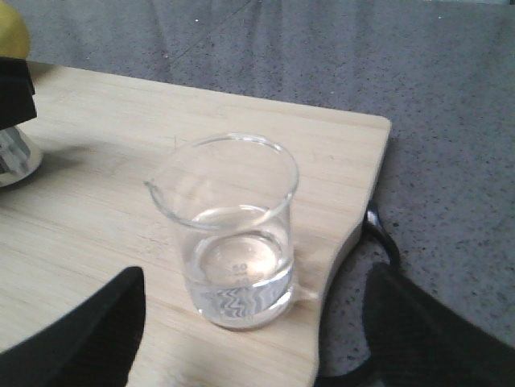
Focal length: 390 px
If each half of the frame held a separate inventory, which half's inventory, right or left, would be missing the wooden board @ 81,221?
right
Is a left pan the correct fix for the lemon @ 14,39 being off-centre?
yes
